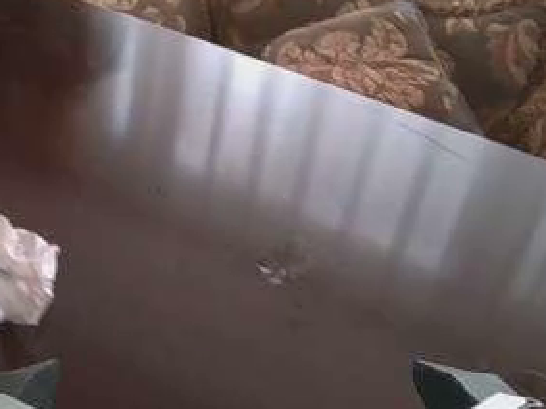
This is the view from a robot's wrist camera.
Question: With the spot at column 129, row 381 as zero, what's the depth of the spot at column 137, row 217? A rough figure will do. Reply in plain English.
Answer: In this image, the spot at column 137, row 217 is behind the spot at column 129, row 381 by roughly 3 inches.

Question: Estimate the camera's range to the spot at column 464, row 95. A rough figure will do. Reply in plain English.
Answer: The distance from the camera to the spot at column 464, row 95 is 57 inches.

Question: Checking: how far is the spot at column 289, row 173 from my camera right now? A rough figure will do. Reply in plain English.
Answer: From the viewpoint of this photo, the spot at column 289, row 173 is 16 inches away.

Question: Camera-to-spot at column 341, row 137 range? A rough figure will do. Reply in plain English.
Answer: The image puts the spot at column 341, row 137 at a depth of 18 inches.

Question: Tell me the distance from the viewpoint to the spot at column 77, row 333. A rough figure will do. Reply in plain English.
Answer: The camera sees the spot at column 77, row 333 at a depth of 11 inches.

